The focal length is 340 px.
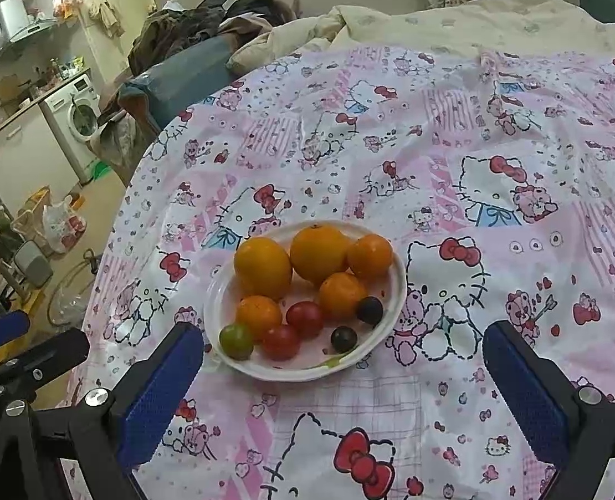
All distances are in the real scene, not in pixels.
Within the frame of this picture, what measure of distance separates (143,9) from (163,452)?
380.9 cm

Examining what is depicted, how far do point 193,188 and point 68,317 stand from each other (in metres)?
1.108

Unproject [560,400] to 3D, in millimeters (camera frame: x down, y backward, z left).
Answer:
(38, -59, -59)

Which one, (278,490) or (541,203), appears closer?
(278,490)

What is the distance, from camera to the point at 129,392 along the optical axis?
77 millimetres

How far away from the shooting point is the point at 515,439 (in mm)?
173

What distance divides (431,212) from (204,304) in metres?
0.263

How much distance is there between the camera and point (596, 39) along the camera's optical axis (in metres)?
0.565

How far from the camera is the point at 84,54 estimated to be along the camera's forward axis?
212.1 cm

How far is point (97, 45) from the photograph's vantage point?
2.151 meters

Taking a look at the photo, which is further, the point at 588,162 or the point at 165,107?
the point at 165,107

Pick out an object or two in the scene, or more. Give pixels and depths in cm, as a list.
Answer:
- green fruit (237,340): 27.9 cm
- white plate (395,302): 28.7 cm
- cream duvet (522,19): 78.7 cm

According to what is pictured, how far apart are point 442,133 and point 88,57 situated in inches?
120.79

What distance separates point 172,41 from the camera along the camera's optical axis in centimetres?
79.4

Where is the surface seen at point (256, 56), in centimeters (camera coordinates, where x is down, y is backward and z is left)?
(-52.3, -82.2, 15.0)

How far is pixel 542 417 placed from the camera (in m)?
0.063

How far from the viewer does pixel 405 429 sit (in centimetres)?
21.7

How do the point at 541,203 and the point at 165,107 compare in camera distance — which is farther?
the point at 165,107
